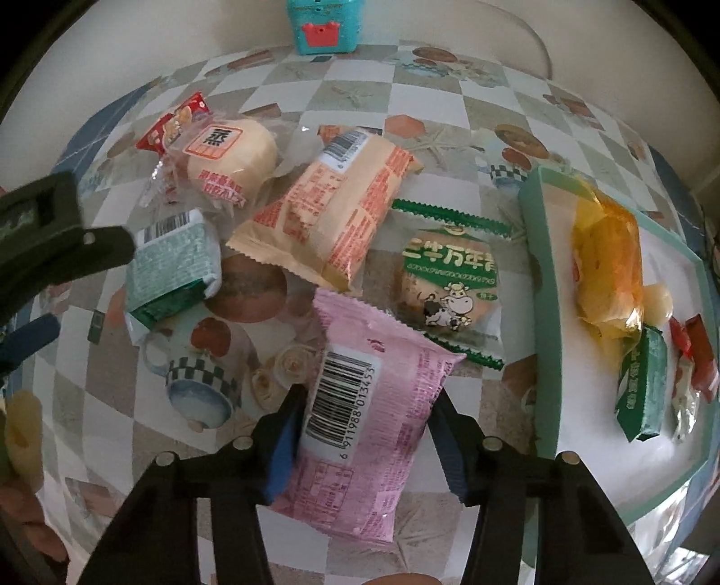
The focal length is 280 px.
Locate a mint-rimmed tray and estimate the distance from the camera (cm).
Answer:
[546, 315], 12.1 cm

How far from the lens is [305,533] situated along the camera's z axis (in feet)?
0.358

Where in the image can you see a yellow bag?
(607,269)

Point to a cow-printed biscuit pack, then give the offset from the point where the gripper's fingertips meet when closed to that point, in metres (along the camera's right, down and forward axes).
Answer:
(450,279), offset (0.037, -0.053, -0.009)

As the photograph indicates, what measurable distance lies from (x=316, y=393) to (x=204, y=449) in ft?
0.282

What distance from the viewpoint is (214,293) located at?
0.127 meters

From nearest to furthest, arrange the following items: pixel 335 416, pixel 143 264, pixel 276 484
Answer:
pixel 276 484 < pixel 335 416 < pixel 143 264

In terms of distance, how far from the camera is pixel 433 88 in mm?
186

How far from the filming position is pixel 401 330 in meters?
0.100

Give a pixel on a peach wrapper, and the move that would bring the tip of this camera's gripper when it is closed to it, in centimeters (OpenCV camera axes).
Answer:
[328,202], offset (-1.6, -8.4, -2.1)

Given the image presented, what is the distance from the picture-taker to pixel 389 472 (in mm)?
90

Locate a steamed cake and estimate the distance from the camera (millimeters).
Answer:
[229, 157], 115 millimeters

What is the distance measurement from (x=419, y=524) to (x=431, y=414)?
2.67 inches

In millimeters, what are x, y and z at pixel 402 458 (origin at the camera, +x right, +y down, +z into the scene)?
(14, 52, 92)

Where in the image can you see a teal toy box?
[324,24]

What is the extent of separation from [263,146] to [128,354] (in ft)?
0.504

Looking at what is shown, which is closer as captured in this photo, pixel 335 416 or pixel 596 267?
pixel 335 416

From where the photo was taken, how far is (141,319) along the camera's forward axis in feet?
0.387

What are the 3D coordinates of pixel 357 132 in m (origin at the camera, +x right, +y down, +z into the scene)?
(-0.004, -0.096, 0.122)

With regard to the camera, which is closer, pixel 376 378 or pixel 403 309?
pixel 376 378

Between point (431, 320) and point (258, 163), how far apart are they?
0.121 meters

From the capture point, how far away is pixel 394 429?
0.092m

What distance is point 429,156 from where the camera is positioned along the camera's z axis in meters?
0.162
